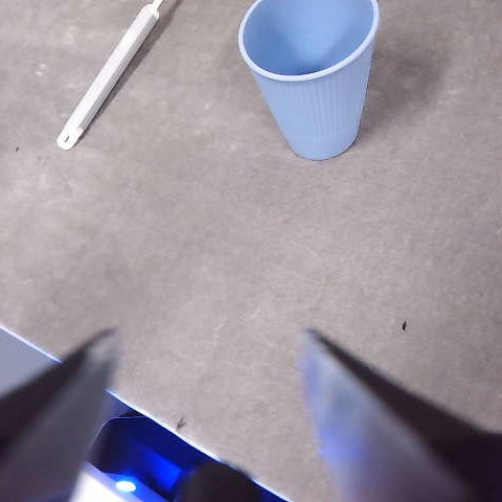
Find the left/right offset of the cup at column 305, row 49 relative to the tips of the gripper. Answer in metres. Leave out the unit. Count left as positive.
-0.069
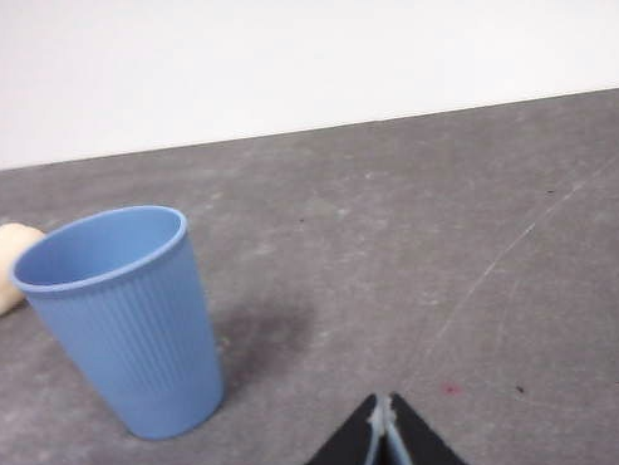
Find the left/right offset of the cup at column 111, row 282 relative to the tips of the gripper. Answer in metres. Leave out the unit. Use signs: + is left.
+0.118
